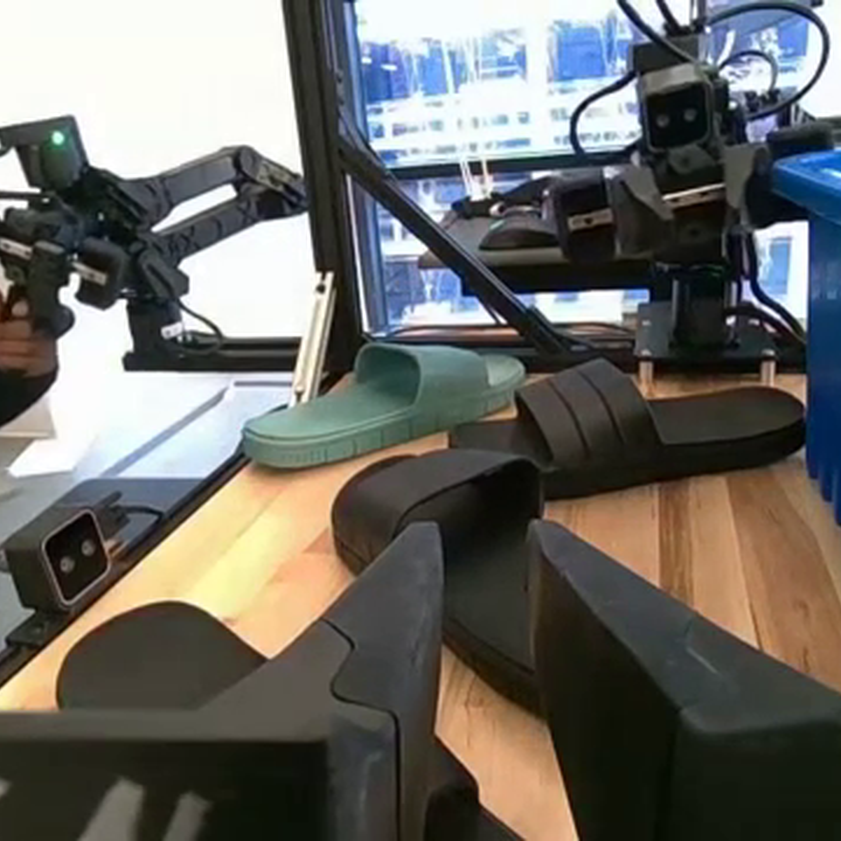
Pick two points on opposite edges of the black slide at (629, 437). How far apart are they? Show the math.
Physical size ≈ 7.9 cm
Edge pixels: (618, 371), (637, 483)
Apparent size = √((637 - 618)² + (483 - 371)²) = 114 px
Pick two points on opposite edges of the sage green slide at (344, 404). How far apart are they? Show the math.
Physical size ≈ 23.4 cm
Edge pixels: (243, 434), (511, 357)
Apparent size = √((511 - 243)² + (434 - 357)²) = 279 px
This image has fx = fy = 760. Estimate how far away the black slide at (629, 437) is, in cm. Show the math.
Depth = focal length · physical size / apparent size = 760 · 7.9 / 114 = 52.7 cm
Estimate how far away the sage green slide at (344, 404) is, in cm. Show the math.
Depth = focal length · physical size / apparent size = 760 · 23.4 / 279 = 63.7 cm
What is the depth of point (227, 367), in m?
0.87
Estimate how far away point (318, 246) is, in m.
0.75
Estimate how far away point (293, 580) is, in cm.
44.1
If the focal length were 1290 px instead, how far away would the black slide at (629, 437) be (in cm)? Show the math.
Depth = focal length · physical size / apparent size = 1290 · 7.9 / 114 = 89.4 cm
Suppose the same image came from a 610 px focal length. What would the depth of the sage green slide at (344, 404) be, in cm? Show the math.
Depth = focal length · physical size / apparent size = 610 · 23.4 / 279 = 51.2 cm
